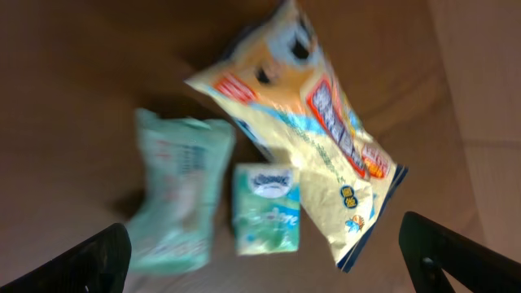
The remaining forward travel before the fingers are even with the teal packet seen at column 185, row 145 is 10.2 centimetres.
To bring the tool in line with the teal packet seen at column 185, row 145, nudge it left.
